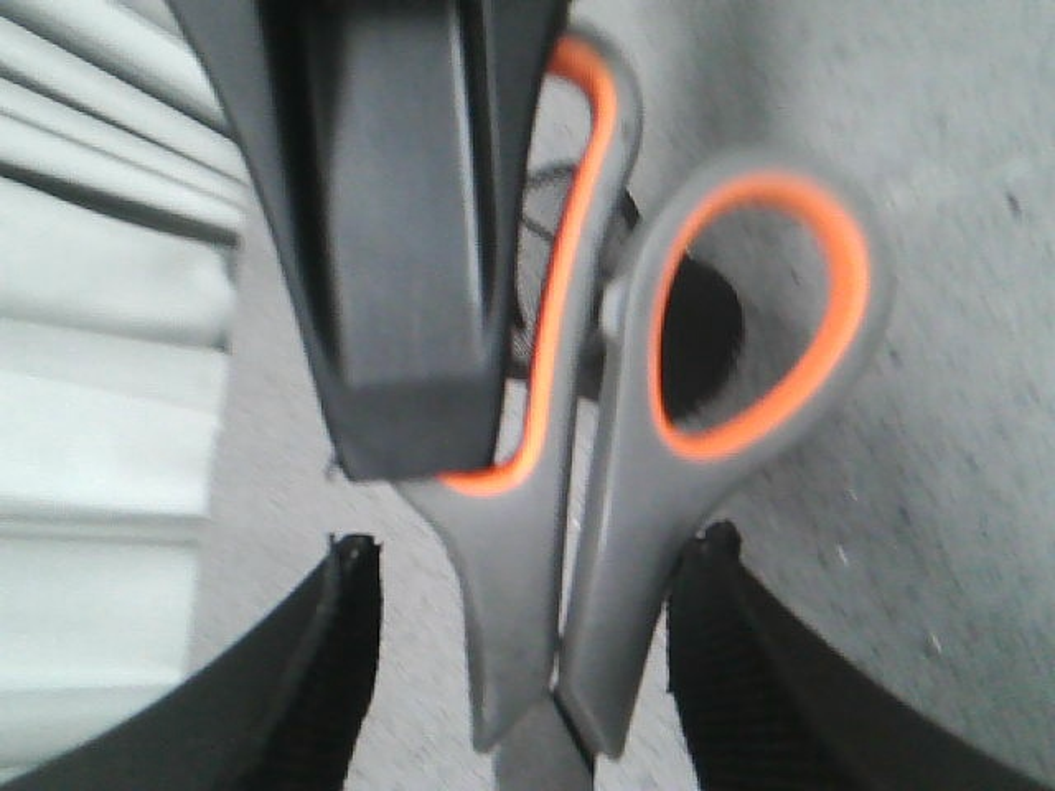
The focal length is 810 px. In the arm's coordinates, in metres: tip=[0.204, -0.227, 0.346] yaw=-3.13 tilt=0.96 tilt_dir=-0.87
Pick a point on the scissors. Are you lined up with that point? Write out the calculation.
Scissors: at (660, 462)
Spot straight below the gripper: (525, 593)
Offset right in the image ≈ 0.023 m
Offset up in the image ≈ 0.017 m
Image right, in the arm's axes = (cos(yaw), sin(yaw)) = (cos(-3.13), sin(-3.13)) = (-1.000, -0.012)
Image up, in the arm's axes = (-sin(yaw), cos(yaw)) = (0.012, -1.000)
Move = offset right * image right + offset up * image up = 0.023 * (-1.000, -0.012) + 0.017 * (0.012, -1.000) = (-0.023, -0.017) m
Goal = tip + move = (0.204, -0.227) + (-0.023, -0.017) = (0.181, -0.244) m
Length of the move = sqrt((-0.023)^2 + (-0.017)^2) = 0.029 m
Lined up (within 0.02 m)? 0.029 >= 0.02, so no
